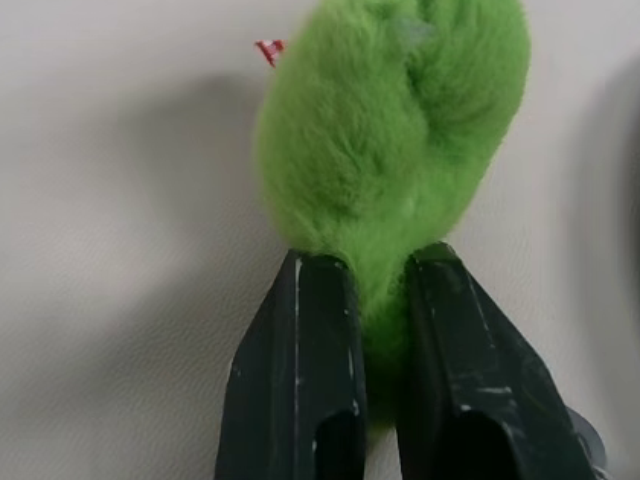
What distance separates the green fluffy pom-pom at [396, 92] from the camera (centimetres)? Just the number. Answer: 7.5
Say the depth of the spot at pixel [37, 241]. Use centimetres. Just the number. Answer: 10.8
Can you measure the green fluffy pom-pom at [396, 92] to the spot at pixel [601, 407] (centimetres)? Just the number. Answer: 6.7
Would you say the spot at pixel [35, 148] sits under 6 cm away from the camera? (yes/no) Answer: No.
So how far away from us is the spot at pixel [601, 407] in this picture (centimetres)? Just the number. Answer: 10.4
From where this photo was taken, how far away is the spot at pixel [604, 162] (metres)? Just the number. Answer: 0.125
